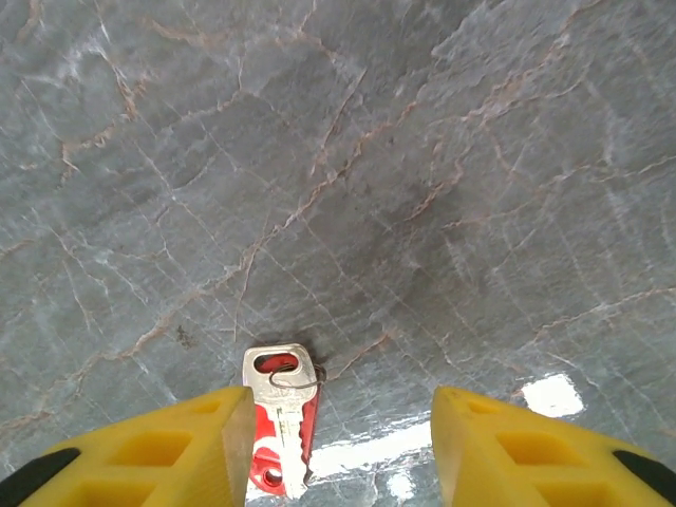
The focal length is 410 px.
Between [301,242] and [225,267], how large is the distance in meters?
0.028

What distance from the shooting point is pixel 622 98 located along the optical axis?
0.115m

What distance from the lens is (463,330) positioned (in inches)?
5.00

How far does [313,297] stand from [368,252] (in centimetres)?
2.3

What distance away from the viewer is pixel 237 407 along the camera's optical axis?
8.0cm

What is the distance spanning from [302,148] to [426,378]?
82 mm

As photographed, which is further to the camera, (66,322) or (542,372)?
(66,322)

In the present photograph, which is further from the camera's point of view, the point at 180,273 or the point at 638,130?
the point at 180,273

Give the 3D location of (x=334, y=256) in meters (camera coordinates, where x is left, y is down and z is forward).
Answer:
(0.003, 0.002, 0.131)

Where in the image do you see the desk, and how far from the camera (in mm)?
[444, 158], 124 mm

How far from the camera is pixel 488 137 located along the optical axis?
0.397ft

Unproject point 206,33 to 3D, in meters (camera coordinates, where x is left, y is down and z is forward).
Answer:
(0.044, -0.070, 0.132)

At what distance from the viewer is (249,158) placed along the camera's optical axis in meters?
0.133

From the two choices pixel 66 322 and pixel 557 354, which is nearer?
pixel 557 354

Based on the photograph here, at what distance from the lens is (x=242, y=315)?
0.453ft

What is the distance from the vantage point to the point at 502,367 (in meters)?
0.126

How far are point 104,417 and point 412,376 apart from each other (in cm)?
11.3

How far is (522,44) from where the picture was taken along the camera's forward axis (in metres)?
0.118

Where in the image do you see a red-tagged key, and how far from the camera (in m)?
[279,407], 0.133 m
